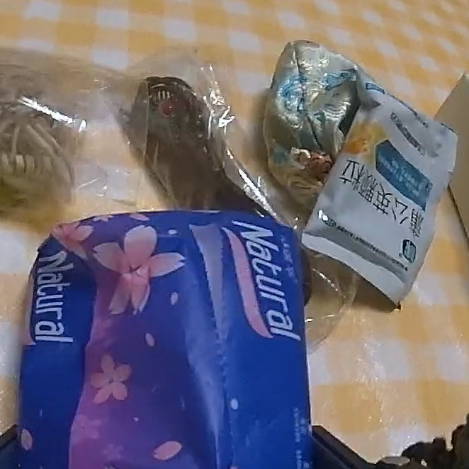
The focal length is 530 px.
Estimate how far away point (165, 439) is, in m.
0.118
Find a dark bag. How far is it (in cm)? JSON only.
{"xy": [176, 127], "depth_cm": 22.0}
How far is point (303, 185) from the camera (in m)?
0.225
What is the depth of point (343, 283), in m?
0.214
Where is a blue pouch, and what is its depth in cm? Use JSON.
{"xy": [304, 108], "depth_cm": 22.2}
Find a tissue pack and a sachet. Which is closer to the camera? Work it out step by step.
Tissue pack: at (161, 368), depth ≈ 12.3 cm
Sachet: at (375, 198), depth ≈ 20.9 cm
Compare the depths: 12.3 < 20.9
Closer: tissue pack
